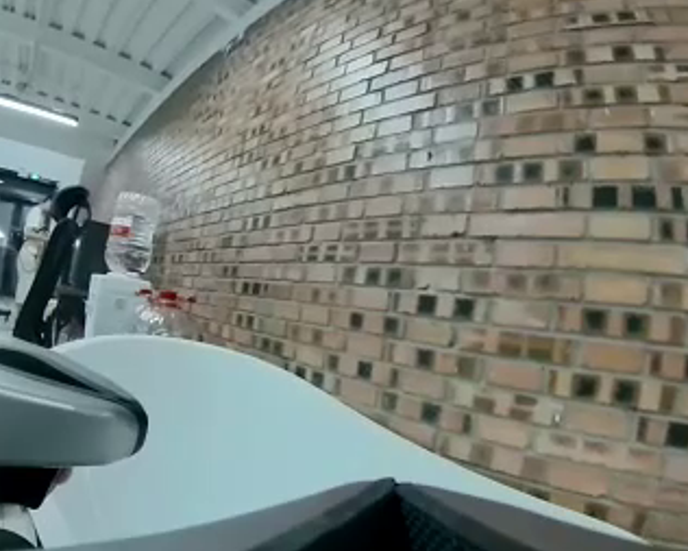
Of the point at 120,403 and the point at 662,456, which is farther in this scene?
the point at 662,456

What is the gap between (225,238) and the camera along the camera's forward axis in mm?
1359

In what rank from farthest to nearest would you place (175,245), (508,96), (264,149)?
(175,245) → (264,149) → (508,96)

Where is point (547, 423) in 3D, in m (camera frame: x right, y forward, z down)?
(0.367, 0.490, 0.267)

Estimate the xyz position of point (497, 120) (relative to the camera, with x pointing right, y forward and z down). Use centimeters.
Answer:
(33.4, 66.6, -35.8)

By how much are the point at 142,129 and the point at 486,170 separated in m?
3.618

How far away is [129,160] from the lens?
3.196m

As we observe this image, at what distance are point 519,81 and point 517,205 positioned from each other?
0.316 meters

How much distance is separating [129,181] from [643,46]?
369.7 cm

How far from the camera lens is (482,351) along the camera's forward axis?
0.602 meters

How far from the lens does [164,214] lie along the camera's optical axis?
1986mm

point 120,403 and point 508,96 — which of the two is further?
point 508,96

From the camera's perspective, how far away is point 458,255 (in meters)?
0.674

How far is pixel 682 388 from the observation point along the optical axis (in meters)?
0.350

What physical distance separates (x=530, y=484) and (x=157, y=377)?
88.8cm

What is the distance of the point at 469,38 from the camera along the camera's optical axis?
0.754 metres

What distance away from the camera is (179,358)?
2.736 feet

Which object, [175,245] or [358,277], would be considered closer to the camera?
[358,277]

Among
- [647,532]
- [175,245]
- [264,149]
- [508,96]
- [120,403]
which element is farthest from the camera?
[175,245]

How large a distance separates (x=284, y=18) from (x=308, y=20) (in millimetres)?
280

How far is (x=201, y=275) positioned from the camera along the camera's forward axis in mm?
1466

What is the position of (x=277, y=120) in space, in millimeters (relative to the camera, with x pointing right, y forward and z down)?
(-270, 1267, -610)

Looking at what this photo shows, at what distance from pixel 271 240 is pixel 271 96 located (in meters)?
0.682
